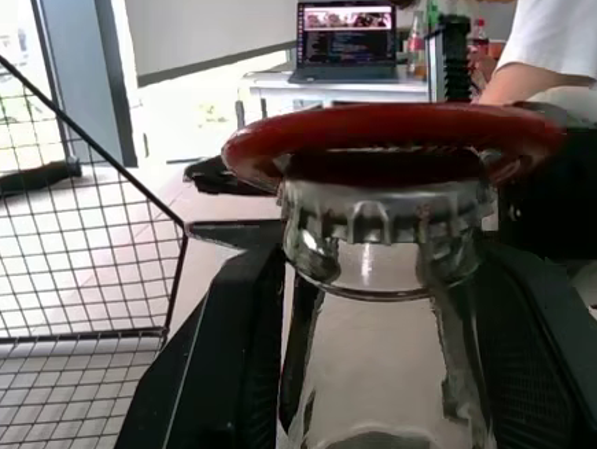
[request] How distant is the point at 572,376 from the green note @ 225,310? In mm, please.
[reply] Not in view
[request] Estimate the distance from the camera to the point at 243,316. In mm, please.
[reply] 78 mm
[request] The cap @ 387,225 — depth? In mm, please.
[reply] 73 mm
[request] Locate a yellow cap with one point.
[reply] Not visible
